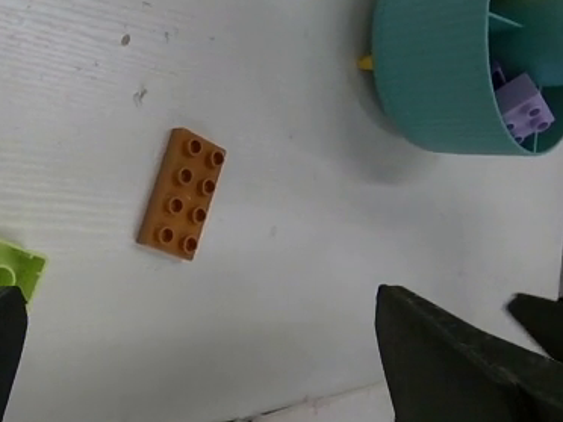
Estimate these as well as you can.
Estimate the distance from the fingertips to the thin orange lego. 16.1 centimeters
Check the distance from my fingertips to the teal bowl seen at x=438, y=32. 26.7 centimeters
